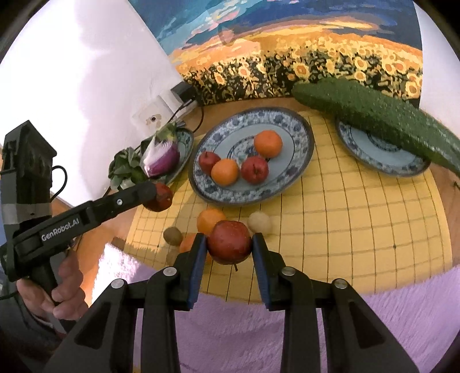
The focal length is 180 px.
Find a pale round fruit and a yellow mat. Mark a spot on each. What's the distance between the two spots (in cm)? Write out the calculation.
Pale round fruit: at (259, 223), depth: about 16.3 cm
Yellow mat: at (345, 229), depth: about 14.0 cm
Gap across the image: about 8.2 cm
Depth gap = 16.3 - 14.0 = 2.3 cm
Straight-line distance = sqrt(gap across the image^2 + depth gap^2) = sqrt(8.2^2 + 2.3^2) = 8.5 cm
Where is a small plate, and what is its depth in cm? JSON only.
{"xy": [373, 155], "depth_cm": 15.4}
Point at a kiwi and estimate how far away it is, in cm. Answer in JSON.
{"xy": [172, 235], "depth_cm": 20.5}
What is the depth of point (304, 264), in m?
0.142
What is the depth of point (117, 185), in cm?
25.9
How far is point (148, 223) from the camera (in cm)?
26.5
